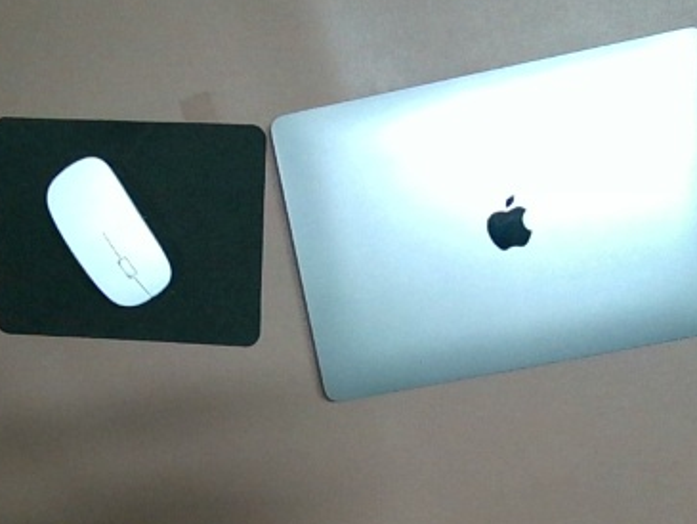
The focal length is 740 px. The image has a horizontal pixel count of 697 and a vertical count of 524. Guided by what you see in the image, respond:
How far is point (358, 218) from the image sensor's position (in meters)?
0.542

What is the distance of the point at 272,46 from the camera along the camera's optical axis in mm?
544

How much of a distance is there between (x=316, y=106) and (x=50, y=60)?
198 mm

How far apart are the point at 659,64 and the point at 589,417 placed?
253mm

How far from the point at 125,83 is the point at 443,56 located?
23.0 centimetres

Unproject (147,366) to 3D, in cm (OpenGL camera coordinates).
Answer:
(-15.4, -8.0, -55.7)

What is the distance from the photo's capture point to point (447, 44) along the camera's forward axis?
1.775 feet

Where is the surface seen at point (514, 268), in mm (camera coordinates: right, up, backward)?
(119, -6, -541)

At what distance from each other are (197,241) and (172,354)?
8.8 cm

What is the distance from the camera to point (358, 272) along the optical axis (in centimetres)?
54.4

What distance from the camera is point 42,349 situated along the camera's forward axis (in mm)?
558

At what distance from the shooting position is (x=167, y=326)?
55.4cm

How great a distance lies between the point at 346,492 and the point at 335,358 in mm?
106

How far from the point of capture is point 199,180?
548 mm

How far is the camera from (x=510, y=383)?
0.550m

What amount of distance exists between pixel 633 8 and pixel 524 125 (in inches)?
4.18

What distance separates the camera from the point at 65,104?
0.550 m

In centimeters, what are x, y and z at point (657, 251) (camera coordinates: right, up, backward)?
(21.9, 0.6, -53.9)
